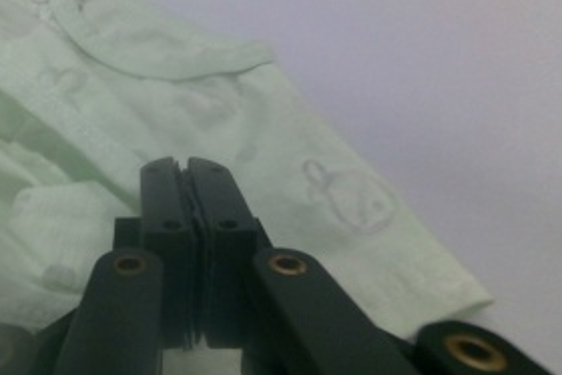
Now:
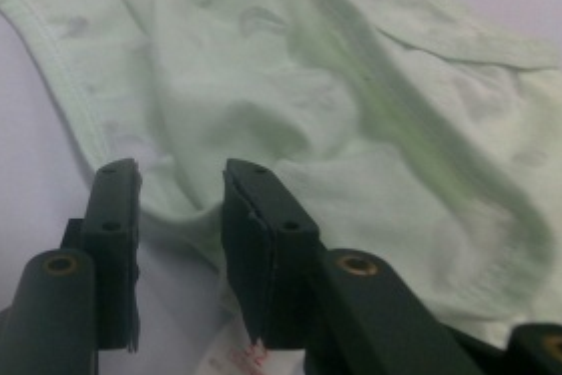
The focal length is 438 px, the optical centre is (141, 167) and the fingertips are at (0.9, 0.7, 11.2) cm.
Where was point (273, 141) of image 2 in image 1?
[6, 192]
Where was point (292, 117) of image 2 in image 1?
[15, 169]
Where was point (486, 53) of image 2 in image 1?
[204, 66]
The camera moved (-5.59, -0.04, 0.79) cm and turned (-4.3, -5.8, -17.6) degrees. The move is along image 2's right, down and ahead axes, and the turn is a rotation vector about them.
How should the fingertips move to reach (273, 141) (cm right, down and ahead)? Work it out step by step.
In image 1: (6, 192)
Lens distortion: small
With the camera's turn undone = (6, 192) rotated by (4.3, 5.8, 17.6) degrees = (56, 125)
Parallax in x = 56 - 273 = -217 px
Pixels from centre = 56 - 141 = -85 px
Depth = (focal length · move right - pixels from centre · move ahead) / parallax = (438 · (-5.59) - (-85) · 0.79) / (-217) = (-2448.42 - (-67.15)) / (-217) = -2381.27 / (-217) = 11.0 cm
Right of the camera = (x - centre x) · depth / focal length = (273 - 141) · 11.0 / 438 = 3.3 cm
Down from the camera = (y - centre y) · depth / focal length = (141 - 167) · 11.0 / 438 = -0.7 cm
From the fingertips = (right, down, depth) - fingertips = (3.3, -0.7, 11.0) - (0.9, 0.7, 11.2) = (2.4, -1.4, -0.2) cm
Between the fingers? maybe
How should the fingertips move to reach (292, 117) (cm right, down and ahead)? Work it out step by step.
In image 1: (15, 169)
Lens distortion: small
With the camera's turn undone = (15, 169) rotated by (4.3, 5.8, 17.6) degrees = (71, 106)
Parallax in x = 71 - 292 = -221 px
Pixels from centre = 71 - 141 = -70 px
Depth = (focal length · move right - pixels from centre · move ahead) / parallax = (438 · (-5.59) - (-70) · 0.79) / (-221) = (-2448.42 - (-55.3)) / (-221) = -2393.12 / (-221) = 10.8 cm
Right of the camera = (x - centre x) · depth / focal length = (292 - 141) · 10.8 / 438 = 3.7 cm
Down from the camera = (y - centre y) · depth / focal length = (117 - 167) · 10.8 / 438 = -1.2 cm
From the fingertips = (right, down, depth) - fingertips = (3.7, -1.2, 10.8) - (0.9, 0.7, 11.2) = (2.8, -1.9, -0.4) cm
Between the fingers? no
